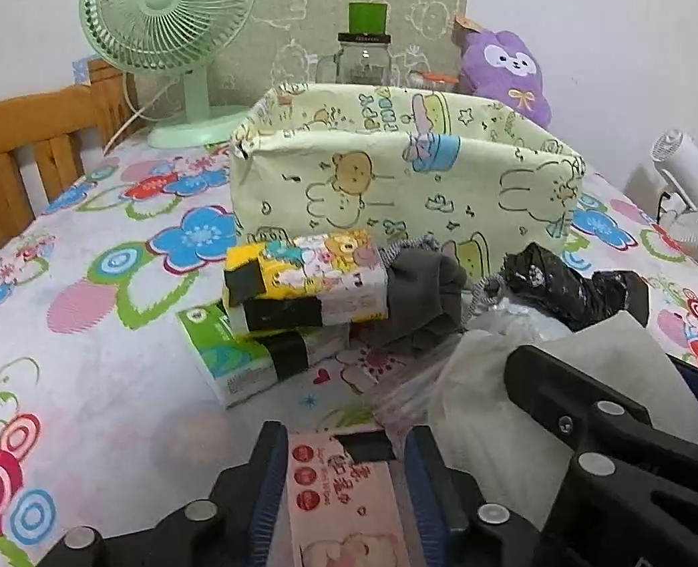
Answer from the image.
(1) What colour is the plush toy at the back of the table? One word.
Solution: Purple
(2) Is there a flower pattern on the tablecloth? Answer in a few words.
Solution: Yes, there is.
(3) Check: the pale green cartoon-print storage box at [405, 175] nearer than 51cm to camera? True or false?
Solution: true
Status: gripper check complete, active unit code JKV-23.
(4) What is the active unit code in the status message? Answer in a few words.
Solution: JKV-23
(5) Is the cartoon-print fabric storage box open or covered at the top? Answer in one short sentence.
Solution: It is open at the top.
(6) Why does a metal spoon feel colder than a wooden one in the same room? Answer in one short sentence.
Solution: Metal conducts heat away from your hand faster than wood does.
